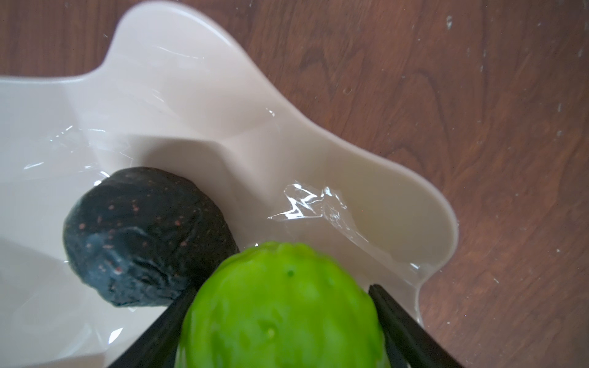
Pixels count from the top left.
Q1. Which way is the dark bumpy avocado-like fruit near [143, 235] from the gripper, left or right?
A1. left

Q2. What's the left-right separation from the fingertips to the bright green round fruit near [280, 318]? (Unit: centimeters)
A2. left 0.2 cm

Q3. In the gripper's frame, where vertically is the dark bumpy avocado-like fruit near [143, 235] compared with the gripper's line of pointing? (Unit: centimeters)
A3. up 3.4 cm

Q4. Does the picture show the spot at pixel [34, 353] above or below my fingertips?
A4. below

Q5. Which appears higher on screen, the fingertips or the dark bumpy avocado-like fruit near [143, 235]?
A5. the dark bumpy avocado-like fruit near [143, 235]

